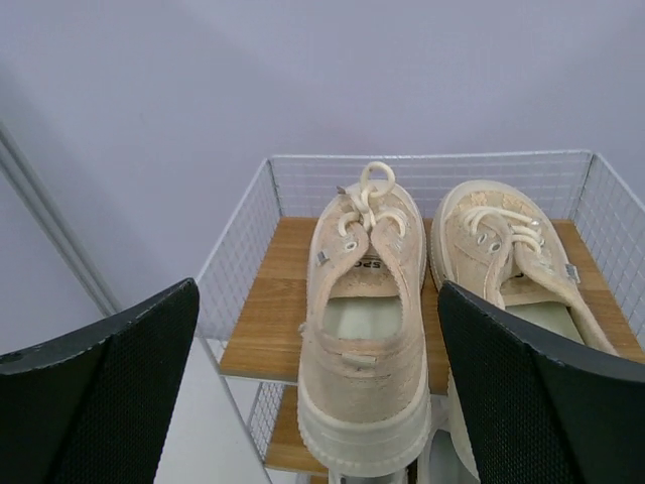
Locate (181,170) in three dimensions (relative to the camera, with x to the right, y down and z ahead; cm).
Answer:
(-21.0, -10.4, 58.1)

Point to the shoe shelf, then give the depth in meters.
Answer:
(264, 323), 0.313 meters

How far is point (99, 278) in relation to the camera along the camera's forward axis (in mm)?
804

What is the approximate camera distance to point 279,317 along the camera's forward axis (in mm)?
316

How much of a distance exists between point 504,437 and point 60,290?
854mm

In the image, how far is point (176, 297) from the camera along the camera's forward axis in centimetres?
12.7

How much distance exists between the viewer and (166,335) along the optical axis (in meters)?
0.12

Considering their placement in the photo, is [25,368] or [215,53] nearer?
[25,368]

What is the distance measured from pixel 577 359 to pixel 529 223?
22.3 centimetres

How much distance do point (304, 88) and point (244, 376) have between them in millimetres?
330

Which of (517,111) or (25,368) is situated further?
(517,111)

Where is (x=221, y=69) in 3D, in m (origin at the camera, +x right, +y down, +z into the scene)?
(-0.123, -0.206, 0.469)

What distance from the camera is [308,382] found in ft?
0.69

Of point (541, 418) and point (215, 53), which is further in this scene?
point (215, 53)

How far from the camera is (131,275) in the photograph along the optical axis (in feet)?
2.56

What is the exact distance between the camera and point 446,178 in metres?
0.37

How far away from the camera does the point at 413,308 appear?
21.5 cm

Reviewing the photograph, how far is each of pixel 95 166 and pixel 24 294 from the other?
10.72 inches
